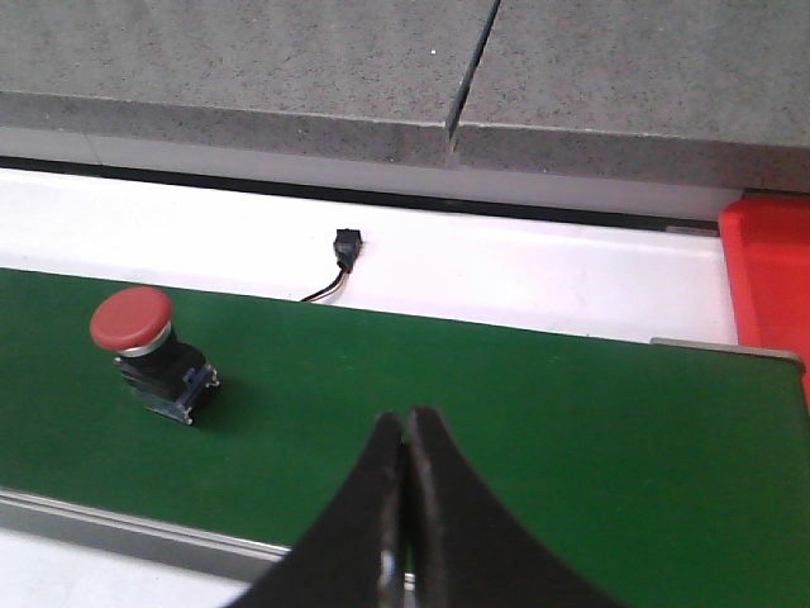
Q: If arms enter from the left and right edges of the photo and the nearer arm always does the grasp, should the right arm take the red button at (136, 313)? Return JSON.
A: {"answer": "no"}
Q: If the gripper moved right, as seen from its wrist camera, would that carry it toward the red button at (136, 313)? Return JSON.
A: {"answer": "no"}
